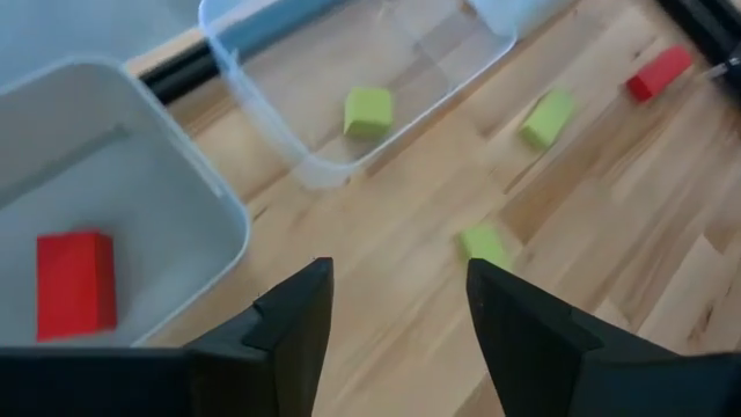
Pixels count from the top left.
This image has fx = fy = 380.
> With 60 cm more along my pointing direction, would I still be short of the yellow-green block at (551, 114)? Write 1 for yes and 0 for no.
0
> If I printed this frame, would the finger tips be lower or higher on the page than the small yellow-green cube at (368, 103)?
Lower.
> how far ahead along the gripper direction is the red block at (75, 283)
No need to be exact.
9 cm.
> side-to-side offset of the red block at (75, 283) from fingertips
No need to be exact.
18 cm to the left.
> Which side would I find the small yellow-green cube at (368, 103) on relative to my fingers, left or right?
Left.
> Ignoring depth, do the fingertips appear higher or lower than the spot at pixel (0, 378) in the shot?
Higher.
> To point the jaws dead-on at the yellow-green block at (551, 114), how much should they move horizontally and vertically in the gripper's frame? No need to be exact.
16 cm to the right / 2 cm up.
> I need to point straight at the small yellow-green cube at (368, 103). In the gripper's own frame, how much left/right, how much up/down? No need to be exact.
1 cm to the left / 4 cm up.
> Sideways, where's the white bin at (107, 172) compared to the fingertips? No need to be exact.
19 cm to the left.
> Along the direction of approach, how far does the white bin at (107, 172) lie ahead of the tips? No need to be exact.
15 cm.
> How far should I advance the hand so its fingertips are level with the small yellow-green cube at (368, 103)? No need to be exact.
20 cm.
